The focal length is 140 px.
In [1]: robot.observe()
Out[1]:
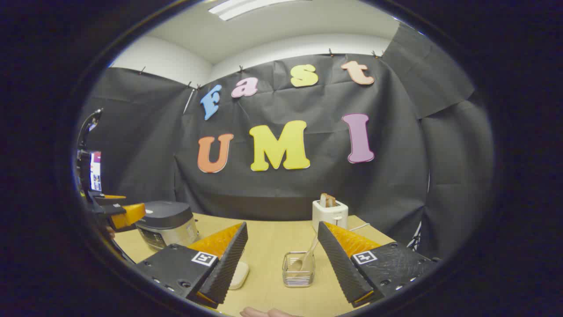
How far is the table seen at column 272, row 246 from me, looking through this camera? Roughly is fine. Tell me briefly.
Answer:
The depth is 50 centimetres.
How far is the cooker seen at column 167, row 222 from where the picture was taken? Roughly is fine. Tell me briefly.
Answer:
Close to 30 centimetres.
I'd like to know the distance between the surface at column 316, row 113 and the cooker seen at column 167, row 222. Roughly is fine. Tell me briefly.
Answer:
Just about 90 centimetres.
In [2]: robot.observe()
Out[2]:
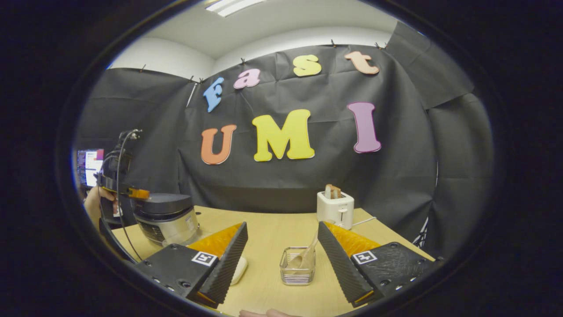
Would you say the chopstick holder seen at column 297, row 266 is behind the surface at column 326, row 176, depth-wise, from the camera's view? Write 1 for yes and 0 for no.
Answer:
0
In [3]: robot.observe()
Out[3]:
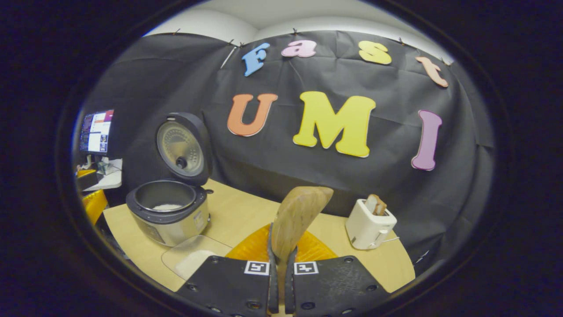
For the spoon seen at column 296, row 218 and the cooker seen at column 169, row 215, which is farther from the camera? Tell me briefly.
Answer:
It would be the cooker.
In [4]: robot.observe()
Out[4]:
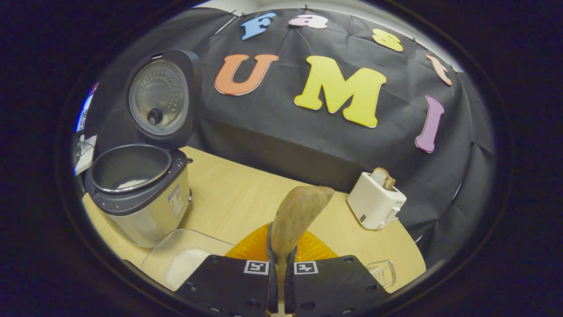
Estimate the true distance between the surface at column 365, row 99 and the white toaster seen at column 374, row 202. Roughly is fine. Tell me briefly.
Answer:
Roughly 44 centimetres.
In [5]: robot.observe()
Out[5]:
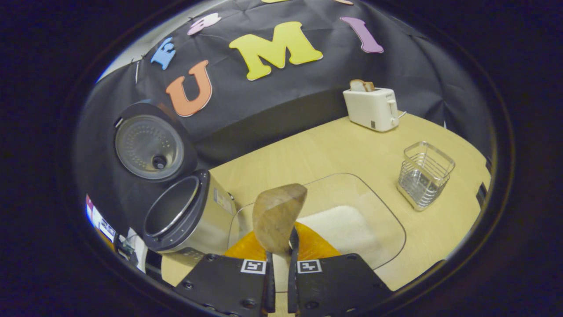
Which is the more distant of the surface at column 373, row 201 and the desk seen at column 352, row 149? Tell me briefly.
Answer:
The more distant is the desk seen at column 352, row 149.
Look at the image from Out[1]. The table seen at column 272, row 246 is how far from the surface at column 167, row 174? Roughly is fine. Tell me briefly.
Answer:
Close to 110 centimetres.
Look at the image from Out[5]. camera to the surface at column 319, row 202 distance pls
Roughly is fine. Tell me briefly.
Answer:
Approximately 31 centimetres.
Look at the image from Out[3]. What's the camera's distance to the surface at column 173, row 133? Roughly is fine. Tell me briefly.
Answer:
I'd say 34 centimetres.
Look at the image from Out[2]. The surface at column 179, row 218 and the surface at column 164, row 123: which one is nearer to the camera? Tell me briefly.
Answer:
Closer: the surface at column 179, row 218
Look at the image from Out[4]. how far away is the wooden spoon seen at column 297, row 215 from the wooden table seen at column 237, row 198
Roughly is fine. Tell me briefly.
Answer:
Looks like 36 centimetres.
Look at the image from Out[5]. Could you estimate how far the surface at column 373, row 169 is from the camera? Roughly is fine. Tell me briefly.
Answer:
Maybe 32 centimetres.
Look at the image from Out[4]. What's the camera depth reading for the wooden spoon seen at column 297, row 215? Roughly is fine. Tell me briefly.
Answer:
That's 9 centimetres.
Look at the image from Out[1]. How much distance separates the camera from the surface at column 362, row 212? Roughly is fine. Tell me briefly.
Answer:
The camera is 69 centimetres from the surface at column 362, row 212.
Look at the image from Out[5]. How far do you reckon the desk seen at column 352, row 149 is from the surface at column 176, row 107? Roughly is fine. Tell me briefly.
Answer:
roughly 92 centimetres
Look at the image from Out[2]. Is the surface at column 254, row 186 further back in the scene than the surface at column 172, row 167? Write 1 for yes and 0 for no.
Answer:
0
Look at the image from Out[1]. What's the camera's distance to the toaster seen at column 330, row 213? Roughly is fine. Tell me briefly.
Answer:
Somewhere near 50 centimetres.
